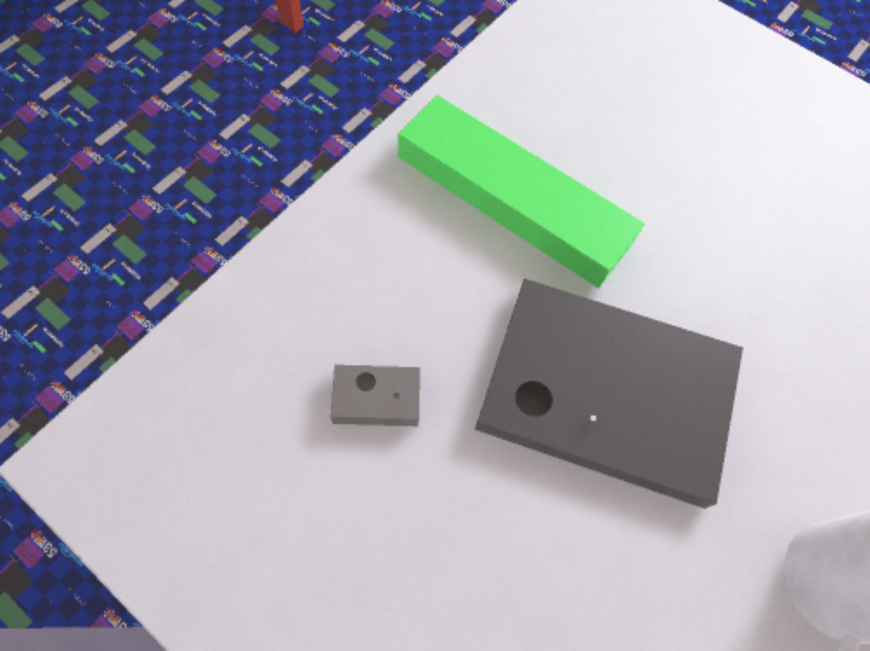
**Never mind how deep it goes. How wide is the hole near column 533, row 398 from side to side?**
approx. 3cm

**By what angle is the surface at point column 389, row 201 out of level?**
approx. 0°

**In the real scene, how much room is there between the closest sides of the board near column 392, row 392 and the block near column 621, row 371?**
approx. 4cm

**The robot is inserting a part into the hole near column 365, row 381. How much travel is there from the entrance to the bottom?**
approx. 1cm

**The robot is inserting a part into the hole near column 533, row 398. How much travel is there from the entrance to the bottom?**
approx. 2cm

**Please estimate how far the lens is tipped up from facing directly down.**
approx. 24°

